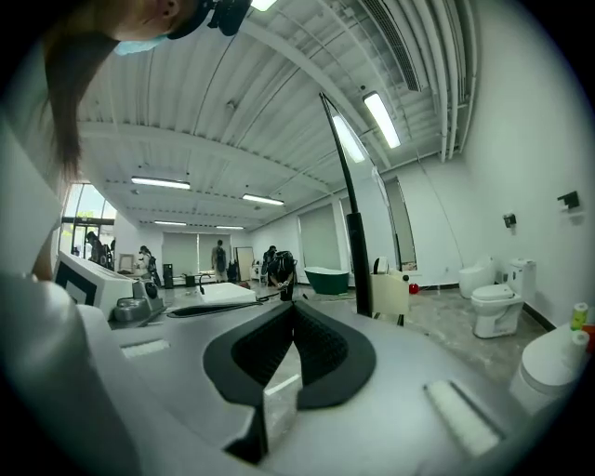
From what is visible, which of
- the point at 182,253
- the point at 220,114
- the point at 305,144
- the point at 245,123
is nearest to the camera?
the point at 220,114

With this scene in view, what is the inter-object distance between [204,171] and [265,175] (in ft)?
3.767

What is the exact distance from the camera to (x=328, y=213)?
148.58 inches

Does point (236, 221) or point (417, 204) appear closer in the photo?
point (417, 204)

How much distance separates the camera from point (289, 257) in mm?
2590

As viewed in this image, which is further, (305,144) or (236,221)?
(236,221)

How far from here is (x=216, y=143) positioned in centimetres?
161.9

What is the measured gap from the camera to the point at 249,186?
116.63 inches

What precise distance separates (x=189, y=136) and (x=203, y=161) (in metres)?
0.571

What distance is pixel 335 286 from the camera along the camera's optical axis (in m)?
2.762

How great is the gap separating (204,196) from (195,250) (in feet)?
9.173

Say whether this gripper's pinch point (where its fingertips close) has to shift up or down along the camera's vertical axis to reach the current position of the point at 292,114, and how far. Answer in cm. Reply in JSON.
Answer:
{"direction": "up", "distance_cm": 147.0}

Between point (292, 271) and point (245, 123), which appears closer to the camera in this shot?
point (245, 123)

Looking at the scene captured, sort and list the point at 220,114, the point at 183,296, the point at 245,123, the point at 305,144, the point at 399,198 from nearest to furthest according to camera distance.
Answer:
1. the point at 220,114
2. the point at 245,123
3. the point at 305,144
4. the point at 399,198
5. the point at 183,296

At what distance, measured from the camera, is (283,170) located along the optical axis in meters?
2.447

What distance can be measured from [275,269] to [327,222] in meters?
2.037

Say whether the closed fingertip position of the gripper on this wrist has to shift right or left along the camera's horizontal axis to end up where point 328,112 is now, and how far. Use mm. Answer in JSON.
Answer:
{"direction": "right", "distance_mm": 119}

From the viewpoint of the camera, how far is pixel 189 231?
4361 mm

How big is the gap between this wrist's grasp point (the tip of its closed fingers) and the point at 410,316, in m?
2.140

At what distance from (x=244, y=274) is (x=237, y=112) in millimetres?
5063

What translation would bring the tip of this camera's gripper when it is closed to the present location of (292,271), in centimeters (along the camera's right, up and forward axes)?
(-6.8, -67.2, 242.7)

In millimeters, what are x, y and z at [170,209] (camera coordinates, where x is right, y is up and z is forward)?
(-3758, 691, 3335)

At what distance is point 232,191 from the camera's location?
3.038 metres

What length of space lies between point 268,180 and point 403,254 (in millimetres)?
3133

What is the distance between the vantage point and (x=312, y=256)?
4.129 meters

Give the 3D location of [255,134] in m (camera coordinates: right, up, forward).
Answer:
(-0.558, 1.334, 1.633)

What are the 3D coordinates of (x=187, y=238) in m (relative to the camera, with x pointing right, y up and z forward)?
(-4.047, -0.213, 4.441)
